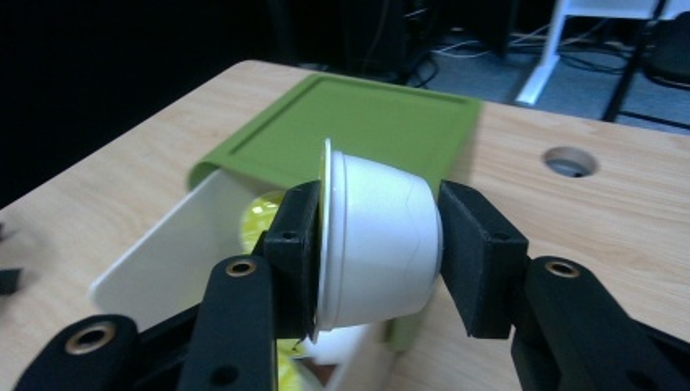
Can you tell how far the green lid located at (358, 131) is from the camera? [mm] 227 mm.
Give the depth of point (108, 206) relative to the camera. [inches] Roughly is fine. About 16 in from the camera.
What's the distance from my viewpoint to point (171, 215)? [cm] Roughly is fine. About 21 cm.
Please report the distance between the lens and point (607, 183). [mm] Point (607, 183) sits about 332 mm away.
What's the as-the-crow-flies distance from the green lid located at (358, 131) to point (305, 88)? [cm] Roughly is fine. Roughly 7 cm in a straight line.
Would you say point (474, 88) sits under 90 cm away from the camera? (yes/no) no
